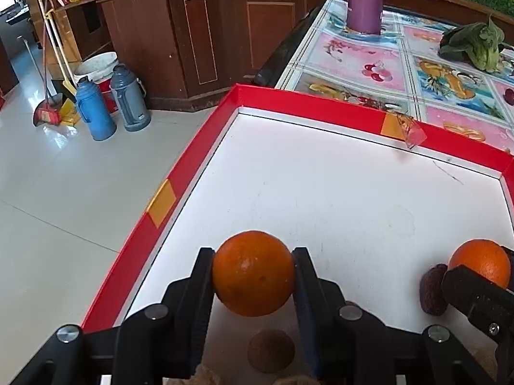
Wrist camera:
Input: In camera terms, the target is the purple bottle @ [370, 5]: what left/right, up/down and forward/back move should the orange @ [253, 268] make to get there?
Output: Right 19.6 cm, up 32.1 cm, forward 29.6 cm
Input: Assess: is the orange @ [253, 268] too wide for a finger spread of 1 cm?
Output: Yes
